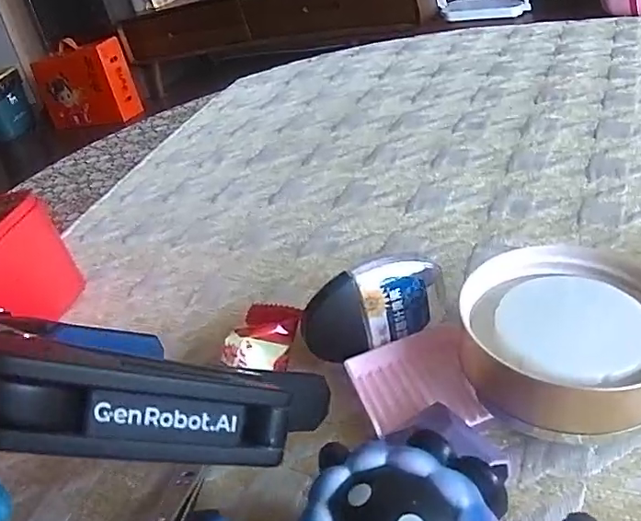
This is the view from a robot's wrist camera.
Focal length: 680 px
(1) Camera distance of the spot at pixel x=378, y=231? Answer in cm. Reply in plain English.
Solution: It's 32.8 cm away.
(2) Distance of the spot at pixel x=73, y=88 from the lens? Answer in cm. Reply in plain English.
Solution: It's roughly 243.0 cm from the lens.
(3) how much farther is the spot at pixel x=327, y=119 compared to the spot at pixel x=479, y=470
Answer in cm. Reply in plain English.
Solution: I'd say 31.6 cm.
(4) What distance is the spot at pixel x=383, y=195 from the camera at? Answer in cm. Reply in plain English.
Solution: Roughly 35.8 cm.
